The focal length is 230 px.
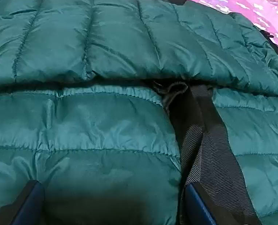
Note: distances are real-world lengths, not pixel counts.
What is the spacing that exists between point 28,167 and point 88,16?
0.138 m

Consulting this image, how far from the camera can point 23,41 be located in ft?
0.482

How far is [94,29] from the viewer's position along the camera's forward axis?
167 millimetres

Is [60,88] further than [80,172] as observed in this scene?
Yes

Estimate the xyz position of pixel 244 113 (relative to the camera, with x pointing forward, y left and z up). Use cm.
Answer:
(18.3, -9.3, 0.0)

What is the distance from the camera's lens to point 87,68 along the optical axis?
148mm

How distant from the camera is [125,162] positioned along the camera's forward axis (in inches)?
4.90

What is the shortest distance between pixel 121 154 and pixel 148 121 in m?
0.034

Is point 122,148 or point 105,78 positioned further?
point 105,78

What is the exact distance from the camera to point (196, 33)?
234 mm

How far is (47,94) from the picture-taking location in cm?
14.4

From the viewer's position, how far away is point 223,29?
0.256 metres

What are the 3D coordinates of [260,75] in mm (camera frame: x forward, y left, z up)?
(208, -127, 40)

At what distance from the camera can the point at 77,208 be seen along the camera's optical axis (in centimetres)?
9.9

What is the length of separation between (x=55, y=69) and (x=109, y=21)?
2.71 inches

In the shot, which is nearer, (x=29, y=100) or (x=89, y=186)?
(x=89, y=186)

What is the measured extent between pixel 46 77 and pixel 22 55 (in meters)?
0.026
